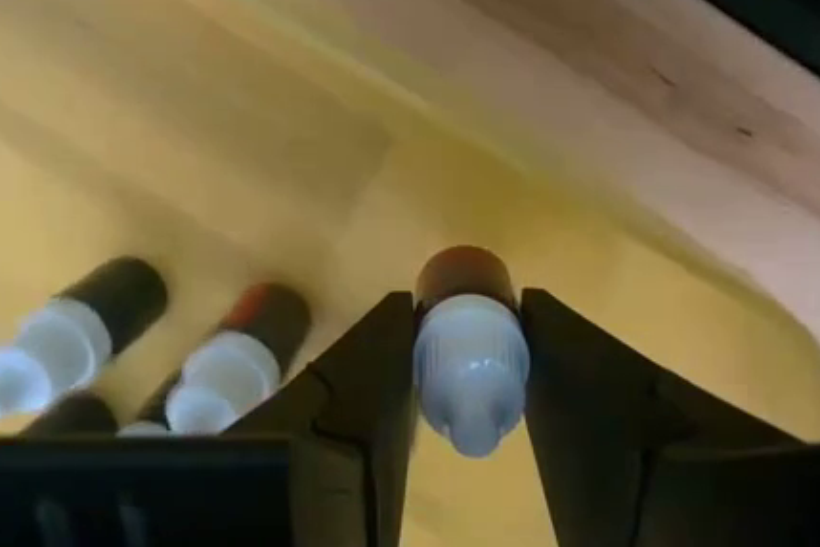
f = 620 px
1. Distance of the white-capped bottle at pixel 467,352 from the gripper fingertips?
Close to 1.1 inches.
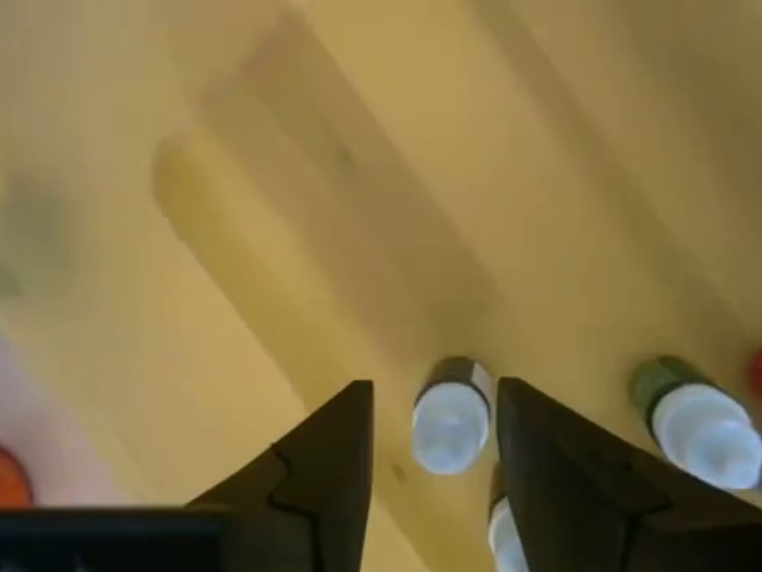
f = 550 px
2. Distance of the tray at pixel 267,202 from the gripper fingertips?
Close to 3.3 inches.
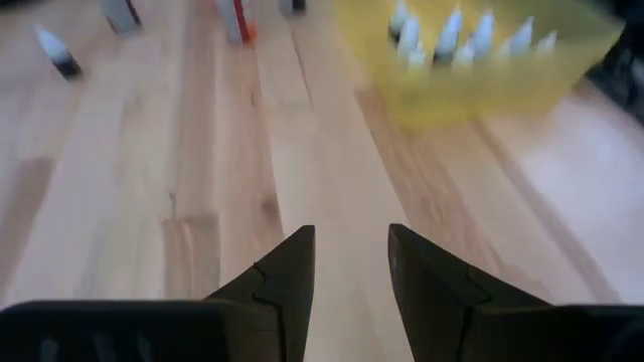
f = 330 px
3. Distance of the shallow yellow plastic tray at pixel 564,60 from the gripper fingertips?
Close to 10.2 inches.
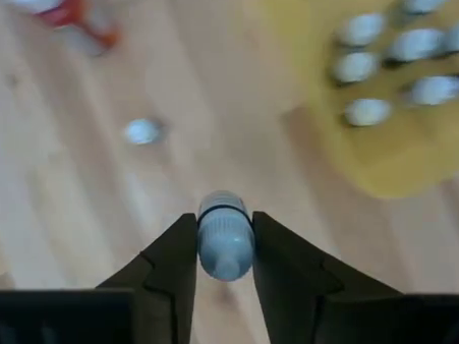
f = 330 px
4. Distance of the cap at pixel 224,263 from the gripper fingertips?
Close to 0.8 inches.
